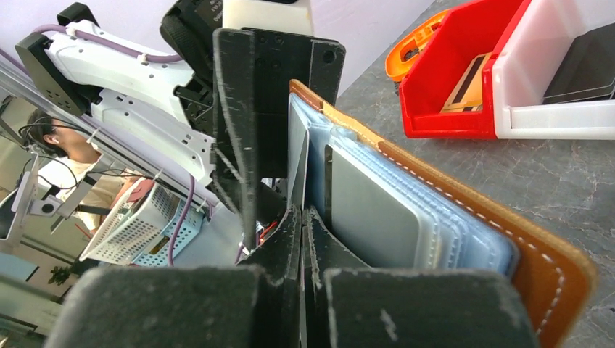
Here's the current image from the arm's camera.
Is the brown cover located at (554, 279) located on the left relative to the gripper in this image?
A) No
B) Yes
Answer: A
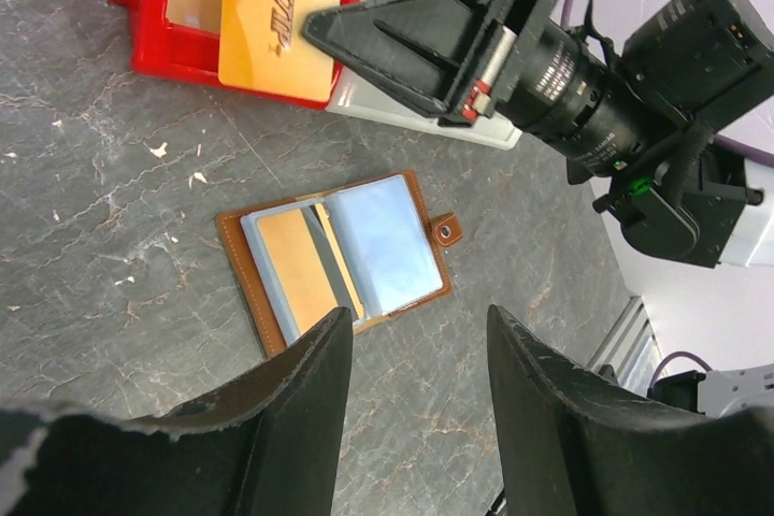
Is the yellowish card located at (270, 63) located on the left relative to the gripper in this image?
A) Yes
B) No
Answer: A
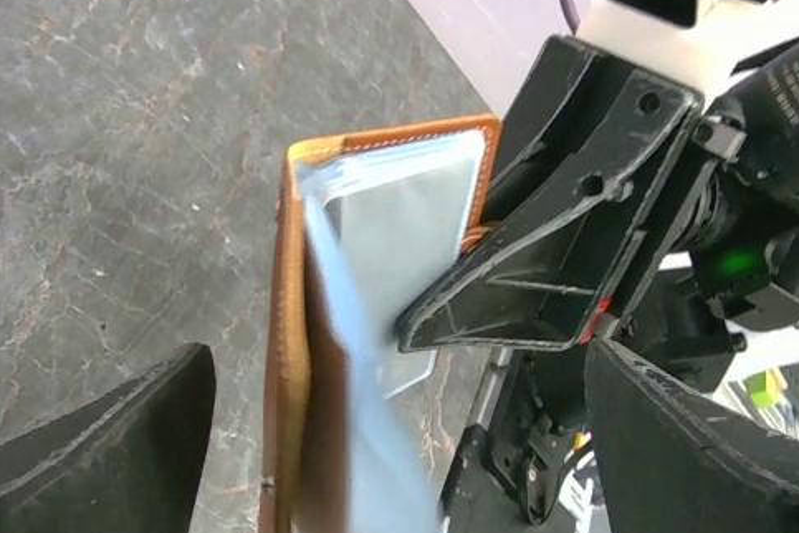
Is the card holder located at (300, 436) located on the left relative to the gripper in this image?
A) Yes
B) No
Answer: A
